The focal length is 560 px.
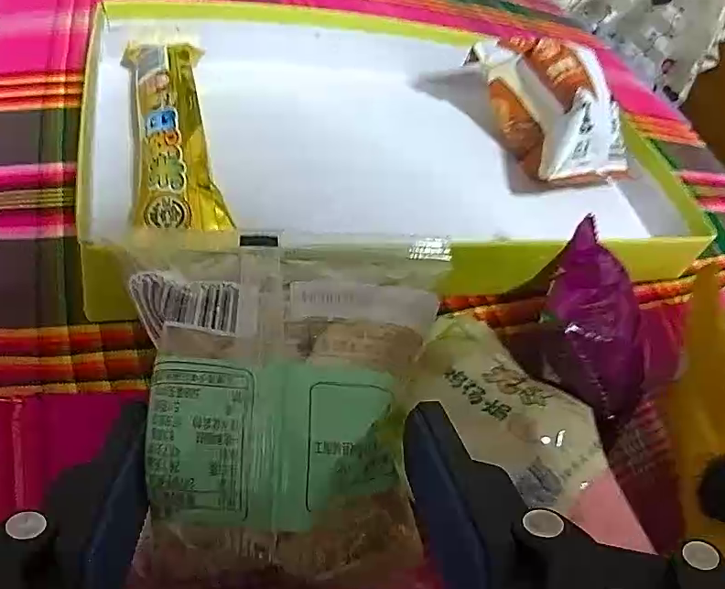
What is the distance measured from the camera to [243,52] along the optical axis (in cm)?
25.0

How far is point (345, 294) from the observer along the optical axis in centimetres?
12.6

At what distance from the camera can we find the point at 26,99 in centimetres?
20.3

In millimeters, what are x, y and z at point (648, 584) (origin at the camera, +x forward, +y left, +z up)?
(69, -45, -44)

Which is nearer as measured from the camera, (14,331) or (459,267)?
(14,331)

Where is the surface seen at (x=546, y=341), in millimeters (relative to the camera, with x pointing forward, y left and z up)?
(166, -56, -14)

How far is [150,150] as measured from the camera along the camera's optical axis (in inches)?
6.80

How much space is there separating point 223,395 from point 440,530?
0.154 feet

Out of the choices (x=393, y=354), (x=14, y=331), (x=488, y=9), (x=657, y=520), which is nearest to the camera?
(x=393, y=354)

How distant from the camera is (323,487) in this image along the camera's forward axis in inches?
3.91

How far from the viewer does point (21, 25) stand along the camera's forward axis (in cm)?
23.8

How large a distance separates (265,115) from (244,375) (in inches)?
6.36

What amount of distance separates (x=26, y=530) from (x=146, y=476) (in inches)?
1.18

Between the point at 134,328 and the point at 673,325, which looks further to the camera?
the point at 673,325

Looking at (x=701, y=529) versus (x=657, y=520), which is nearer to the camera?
(x=701, y=529)

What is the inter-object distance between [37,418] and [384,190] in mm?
157

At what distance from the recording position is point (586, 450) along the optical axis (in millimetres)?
150

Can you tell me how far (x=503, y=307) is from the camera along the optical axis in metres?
0.21

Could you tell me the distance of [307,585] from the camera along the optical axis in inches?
4.08

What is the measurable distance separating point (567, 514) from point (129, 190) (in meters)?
0.18

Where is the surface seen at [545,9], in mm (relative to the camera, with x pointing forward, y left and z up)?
(503, -197, 285)

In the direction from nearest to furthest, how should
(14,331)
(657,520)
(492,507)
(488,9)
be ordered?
(492,507)
(14,331)
(657,520)
(488,9)

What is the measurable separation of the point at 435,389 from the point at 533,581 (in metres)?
0.09
